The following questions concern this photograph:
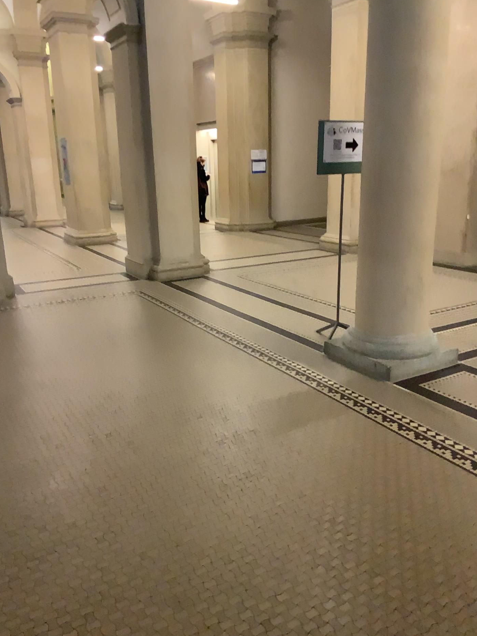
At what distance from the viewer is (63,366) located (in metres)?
4.19

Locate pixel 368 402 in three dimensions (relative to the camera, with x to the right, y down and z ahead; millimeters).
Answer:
(837, 544, 3516)

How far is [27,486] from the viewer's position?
268cm

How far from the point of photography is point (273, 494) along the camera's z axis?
259 cm

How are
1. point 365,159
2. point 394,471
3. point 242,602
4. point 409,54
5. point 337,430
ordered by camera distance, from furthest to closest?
1. point 365,159
2. point 409,54
3. point 337,430
4. point 394,471
5. point 242,602

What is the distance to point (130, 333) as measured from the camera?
4.85 m

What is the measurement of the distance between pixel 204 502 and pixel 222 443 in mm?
555

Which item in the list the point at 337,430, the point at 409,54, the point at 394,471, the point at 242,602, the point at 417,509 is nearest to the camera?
the point at 242,602

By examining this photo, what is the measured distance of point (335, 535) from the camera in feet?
7.54

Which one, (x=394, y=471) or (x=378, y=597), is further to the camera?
(x=394, y=471)

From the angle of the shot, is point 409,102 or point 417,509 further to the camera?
point 409,102

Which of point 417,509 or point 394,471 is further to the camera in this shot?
point 394,471

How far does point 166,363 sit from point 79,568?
216 centimetres

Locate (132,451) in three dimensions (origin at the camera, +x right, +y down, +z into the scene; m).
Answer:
(-0.58, 0.73, 2.99)

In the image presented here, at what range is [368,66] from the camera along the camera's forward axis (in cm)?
367

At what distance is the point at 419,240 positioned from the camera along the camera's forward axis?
382cm

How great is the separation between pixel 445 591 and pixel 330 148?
328cm

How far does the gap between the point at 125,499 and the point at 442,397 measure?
83.8 inches

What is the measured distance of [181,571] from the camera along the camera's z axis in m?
2.11

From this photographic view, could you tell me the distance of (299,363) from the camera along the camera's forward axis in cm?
416

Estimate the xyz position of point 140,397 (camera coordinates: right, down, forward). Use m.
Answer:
(-0.66, 0.53, 3.66)

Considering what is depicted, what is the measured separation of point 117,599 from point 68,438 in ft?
4.38

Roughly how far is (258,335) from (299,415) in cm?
144
